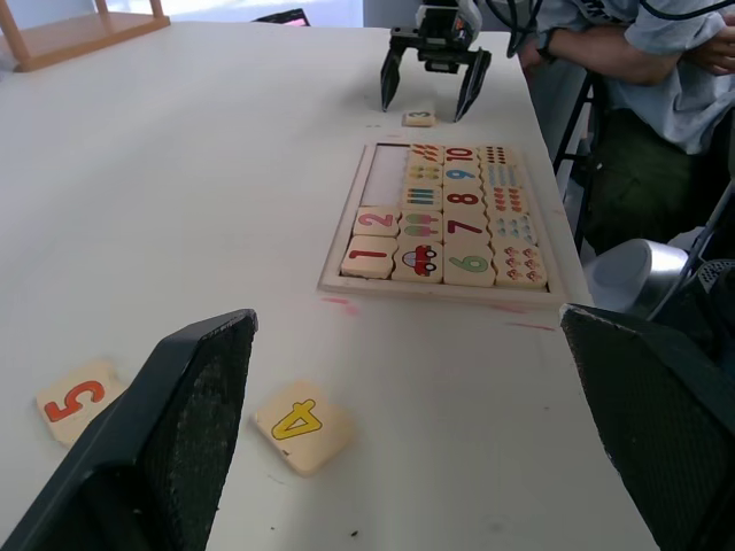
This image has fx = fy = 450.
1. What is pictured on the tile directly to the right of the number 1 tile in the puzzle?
It has a picture of a red car on it.
2. Depth to the puzzle board seen at [443, 288], please. Report lengths in cm. Format: JSON
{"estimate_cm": 23.8}
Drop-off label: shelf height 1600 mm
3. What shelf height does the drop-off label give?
The label gives a shelf height of 1600 mm.
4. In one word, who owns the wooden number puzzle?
Can't tell from the photo.
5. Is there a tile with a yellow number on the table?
Yes, there is.
